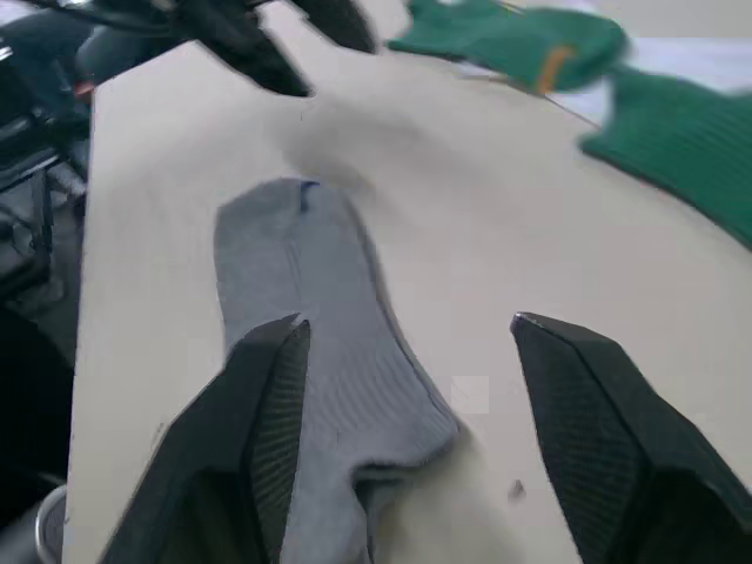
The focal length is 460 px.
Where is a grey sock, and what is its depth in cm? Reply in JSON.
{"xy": [290, 246], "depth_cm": 24.6}
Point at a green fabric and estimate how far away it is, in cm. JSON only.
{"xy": [675, 134], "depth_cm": 20.2}
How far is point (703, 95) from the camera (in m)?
0.204
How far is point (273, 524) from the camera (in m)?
0.068
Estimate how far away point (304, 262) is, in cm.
23.6
